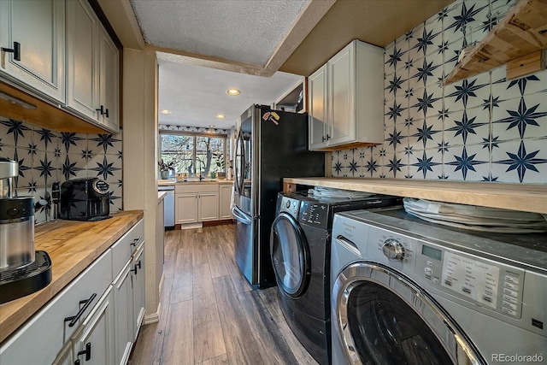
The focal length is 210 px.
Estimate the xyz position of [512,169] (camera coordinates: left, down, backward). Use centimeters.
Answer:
(-118, -6, -106)

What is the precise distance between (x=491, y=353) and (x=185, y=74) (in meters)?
2.82

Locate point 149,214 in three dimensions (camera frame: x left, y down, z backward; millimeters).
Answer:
(938, 245, -1620)

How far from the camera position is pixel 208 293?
1973 mm

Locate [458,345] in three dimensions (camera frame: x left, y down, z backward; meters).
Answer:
(-0.48, 0.43, -0.56)

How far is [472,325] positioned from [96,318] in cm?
120

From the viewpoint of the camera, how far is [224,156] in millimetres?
5207

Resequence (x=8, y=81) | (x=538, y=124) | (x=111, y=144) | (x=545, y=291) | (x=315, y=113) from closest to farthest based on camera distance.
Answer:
(x=545, y=291) < (x=8, y=81) < (x=538, y=124) < (x=111, y=144) < (x=315, y=113)

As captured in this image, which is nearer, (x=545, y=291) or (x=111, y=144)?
(x=545, y=291)

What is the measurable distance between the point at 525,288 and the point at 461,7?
5.24 feet

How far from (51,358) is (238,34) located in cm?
183

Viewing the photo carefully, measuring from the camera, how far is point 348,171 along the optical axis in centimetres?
207

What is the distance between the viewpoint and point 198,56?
1771 millimetres

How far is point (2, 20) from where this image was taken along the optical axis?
2.19 feet

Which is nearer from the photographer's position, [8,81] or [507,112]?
[8,81]

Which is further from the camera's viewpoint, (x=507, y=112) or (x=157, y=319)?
(x=157, y=319)

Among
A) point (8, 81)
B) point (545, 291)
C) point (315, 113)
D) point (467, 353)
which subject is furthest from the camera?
point (315, 113)

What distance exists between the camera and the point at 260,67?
1.96m

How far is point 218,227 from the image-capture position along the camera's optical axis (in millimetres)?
4254

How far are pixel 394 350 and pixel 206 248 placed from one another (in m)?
2.73

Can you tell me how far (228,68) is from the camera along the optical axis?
193 cm

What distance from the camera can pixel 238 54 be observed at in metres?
1.78

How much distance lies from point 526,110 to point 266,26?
1496 millimetres
